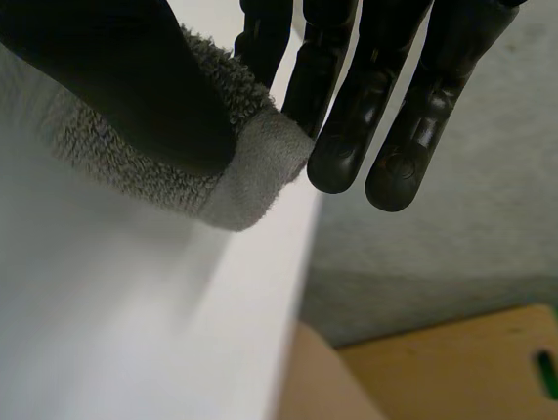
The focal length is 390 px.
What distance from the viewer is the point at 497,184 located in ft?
2.131

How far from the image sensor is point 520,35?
1.682 feet

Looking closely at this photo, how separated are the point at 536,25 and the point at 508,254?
42.6 centimetres

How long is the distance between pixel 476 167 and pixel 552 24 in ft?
0.738

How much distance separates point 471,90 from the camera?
0.570m

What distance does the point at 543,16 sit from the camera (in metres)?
0.491

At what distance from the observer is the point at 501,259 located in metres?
0.764

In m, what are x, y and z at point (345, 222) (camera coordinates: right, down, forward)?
(0.131, 0.025, 0.765)

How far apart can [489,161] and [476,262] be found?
0.247 meters

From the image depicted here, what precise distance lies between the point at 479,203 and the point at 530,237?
0.134m

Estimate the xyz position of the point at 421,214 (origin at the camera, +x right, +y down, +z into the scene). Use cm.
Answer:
(26.4, 0.9, 71.7)

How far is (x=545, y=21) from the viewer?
0.495 metres

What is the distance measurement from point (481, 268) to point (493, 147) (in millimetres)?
290

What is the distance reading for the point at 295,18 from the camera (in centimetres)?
56.5

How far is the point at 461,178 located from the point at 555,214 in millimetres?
185

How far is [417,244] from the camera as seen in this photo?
0.769 meters

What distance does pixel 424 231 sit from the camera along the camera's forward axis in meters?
0.744

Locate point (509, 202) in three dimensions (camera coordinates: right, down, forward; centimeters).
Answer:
(40.1, -1.4, 67.1)
